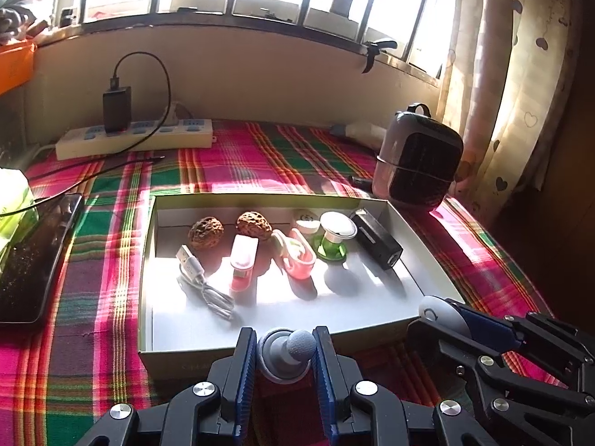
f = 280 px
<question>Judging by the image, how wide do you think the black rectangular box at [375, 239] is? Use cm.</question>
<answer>2.9 cm</answer>
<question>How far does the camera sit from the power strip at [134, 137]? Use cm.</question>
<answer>32.9 cm</answer>
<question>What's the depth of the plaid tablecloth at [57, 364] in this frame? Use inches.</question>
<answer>5.1 in</answer>
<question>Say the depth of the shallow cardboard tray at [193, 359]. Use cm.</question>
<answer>13.4 cm</answer>
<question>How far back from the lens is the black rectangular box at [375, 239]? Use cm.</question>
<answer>25.2 cm</answer>
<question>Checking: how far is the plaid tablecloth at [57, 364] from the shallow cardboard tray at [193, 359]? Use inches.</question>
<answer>4.1 in</answer>
